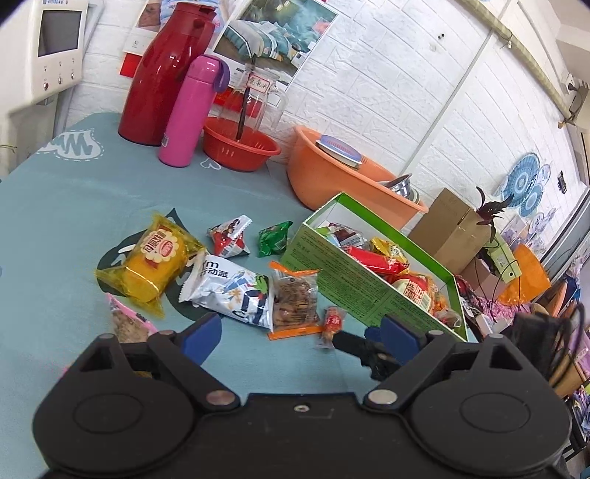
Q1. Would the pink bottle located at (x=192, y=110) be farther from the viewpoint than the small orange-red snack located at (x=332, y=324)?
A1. Yes

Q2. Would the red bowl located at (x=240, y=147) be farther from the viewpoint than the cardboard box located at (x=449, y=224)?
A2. No

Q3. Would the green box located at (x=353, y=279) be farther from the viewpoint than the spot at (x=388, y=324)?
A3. Yes

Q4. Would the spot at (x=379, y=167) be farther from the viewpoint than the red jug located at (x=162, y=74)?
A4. Yes

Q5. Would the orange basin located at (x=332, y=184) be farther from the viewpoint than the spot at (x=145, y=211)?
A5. Yes

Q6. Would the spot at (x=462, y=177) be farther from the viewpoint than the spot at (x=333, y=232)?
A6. Yes

